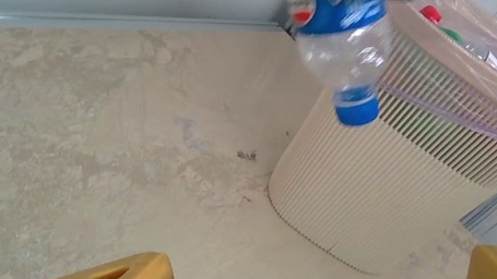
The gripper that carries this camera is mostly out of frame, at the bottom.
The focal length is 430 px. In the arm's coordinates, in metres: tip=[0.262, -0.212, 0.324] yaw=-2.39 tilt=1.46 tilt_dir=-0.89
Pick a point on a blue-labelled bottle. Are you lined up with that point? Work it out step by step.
Blue-labelled bottle: pixel (343, 29)
Spot straight below the gripper: below the picture
Gap right in the picture ≈ 0.022 m
Gap up in the picture ≈ 0.175 m
Picture right, in the arm's axes = (cos(yaw), sin(yaw)) = (cos(-2.39), sin(-2.39)) = (-0.731, -0.683)
Picture up, in the arm's axes = (-sin(yaw), cos(yaw)) = (0.683, -0.731)
Move = gap right × picture right + gap up × picture up = 0.022 × (-0.731, -0.683) + 0.175 × (0.683, -0.731) = (0.103, -0.143) m
Target = tip + move = (0.262, -0.212) + (0.103, -0.143) = (0.365, -0.355) m
Length of the move = √(0.103² + (-0.143)²) = 0.176 m
Lined up (within 0.02 m)? 0.176 ≥ 0.02, so no
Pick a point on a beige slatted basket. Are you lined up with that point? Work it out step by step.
Beige slatted basket: pixel (369, 191)
Spot straight below the gripper: below the picture
Gap right in the picture ≈ 0.176 m
Gap up in the picture ≈ 0.284 m
Picture right, in the arm's axes = (cos(yaw), sin(yaw)) = (cos(-2.39), sin(-2.39)) = (-0.731, -0.683)
Picture up, in the arm's axes = (-sin(yaw), cos(yaw)) = (0.683, -0.731)
Move = gap right × picture right + gap up × picture up = 0.176 × (-0.731, -0.683) + 0.284 × (0.683, -0.731) = (0.065, -0.328) m
Target = tip + move = (0.262, -0.212) + (0.065, -0.328) = (0.327, -0.540) m
Length of the move = √(0.065² + (-0.328)²) = 0.334 m
Lined up (within 0.02 m)? 0.334 ≥ 0.02, so no
